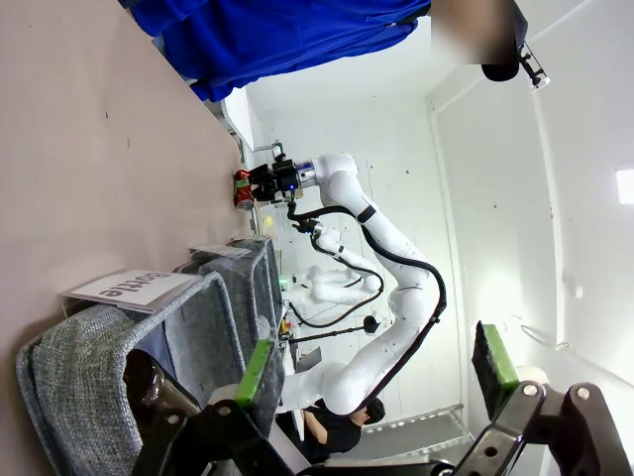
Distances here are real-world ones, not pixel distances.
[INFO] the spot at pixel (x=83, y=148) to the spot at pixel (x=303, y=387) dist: 89.5 cm
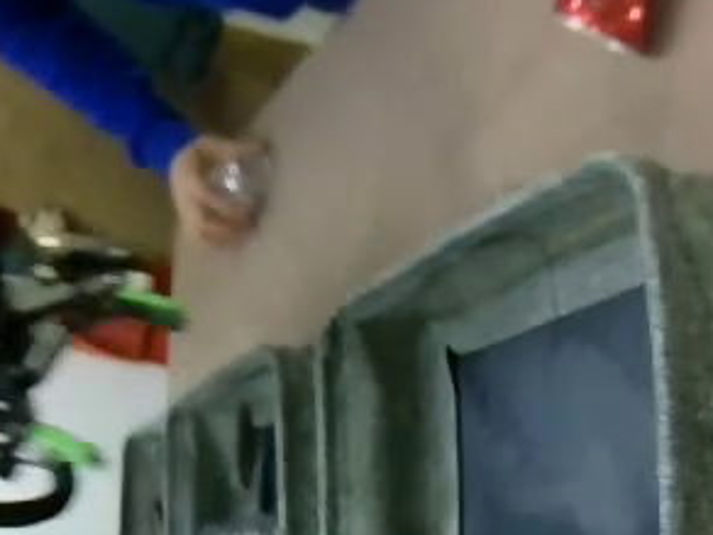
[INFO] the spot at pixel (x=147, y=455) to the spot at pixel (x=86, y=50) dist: 52.6 cm
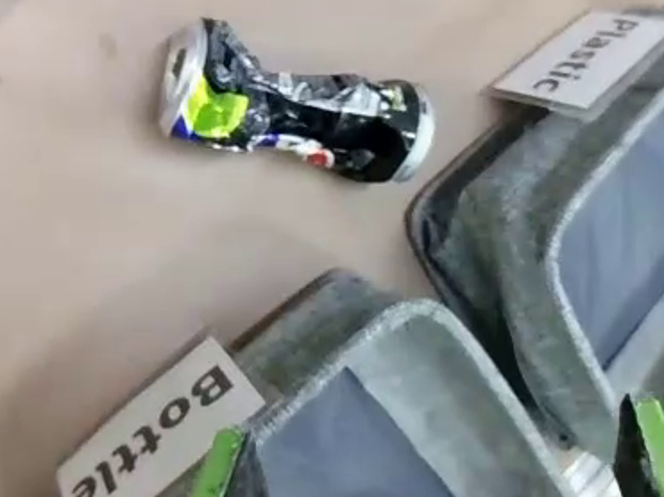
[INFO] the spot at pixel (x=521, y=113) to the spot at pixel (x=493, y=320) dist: 13.3 cm
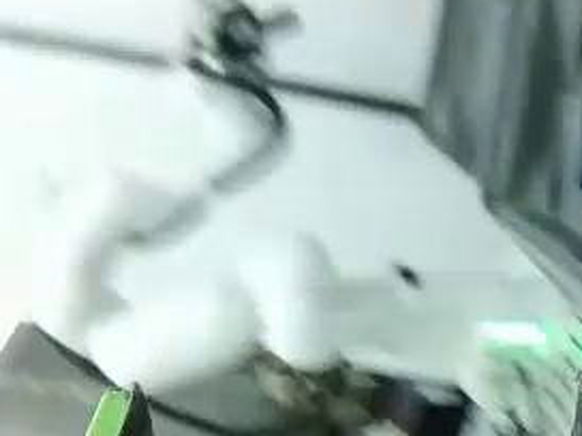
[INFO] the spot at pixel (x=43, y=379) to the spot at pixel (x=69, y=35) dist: 309.7 cm
